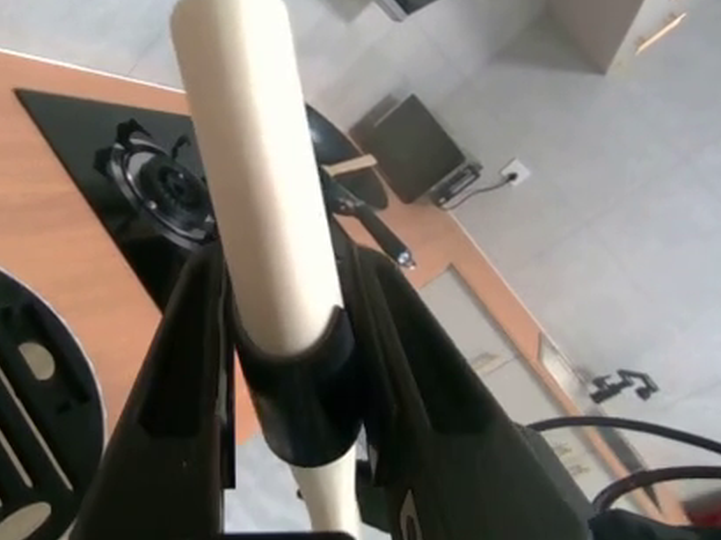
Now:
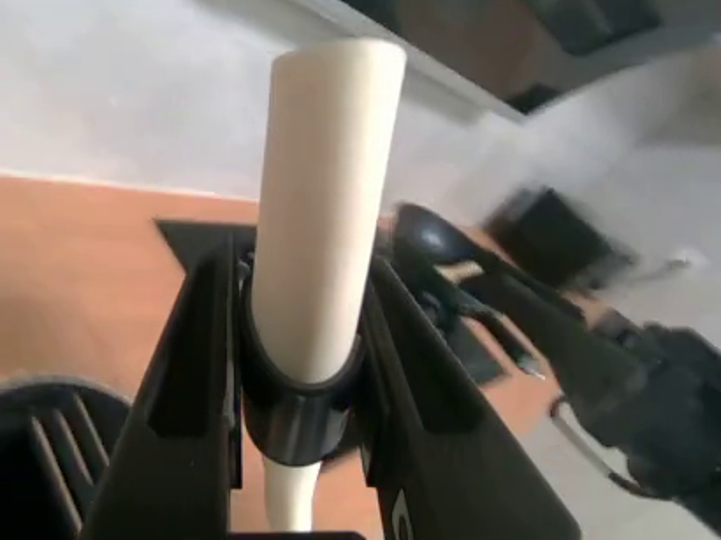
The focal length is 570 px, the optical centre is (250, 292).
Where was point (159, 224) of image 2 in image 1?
[18, 94]
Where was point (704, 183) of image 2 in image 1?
[540, 103]
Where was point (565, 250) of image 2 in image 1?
[422, 159]
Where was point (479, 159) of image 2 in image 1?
[353, 58]
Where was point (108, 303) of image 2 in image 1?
out of view
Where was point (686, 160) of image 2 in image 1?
[528, 80]
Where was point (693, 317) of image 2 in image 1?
[520, 226]
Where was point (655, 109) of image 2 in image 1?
[509, 27]
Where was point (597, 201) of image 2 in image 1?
[450, 114]
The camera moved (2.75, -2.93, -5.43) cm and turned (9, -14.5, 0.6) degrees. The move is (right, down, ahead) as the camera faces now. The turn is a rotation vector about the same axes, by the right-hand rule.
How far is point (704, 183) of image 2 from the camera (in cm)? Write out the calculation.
Same point in image 1: (540, 103)
Lens distortion: too large to triangulate
Depth ≈ 166.3 cm
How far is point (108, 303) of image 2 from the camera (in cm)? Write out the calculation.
Same point in image 1: out of view, so can't triangulate
Depth ≈ 65.7 cm
